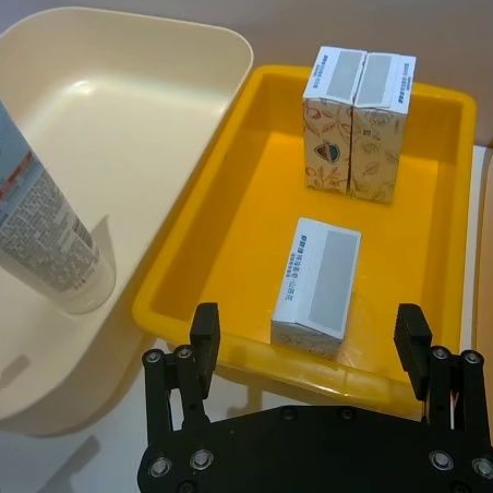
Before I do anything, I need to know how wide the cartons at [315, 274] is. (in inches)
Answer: 1.3in
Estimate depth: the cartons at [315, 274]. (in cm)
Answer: 21.2cm
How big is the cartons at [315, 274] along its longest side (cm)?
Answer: 6.5cm
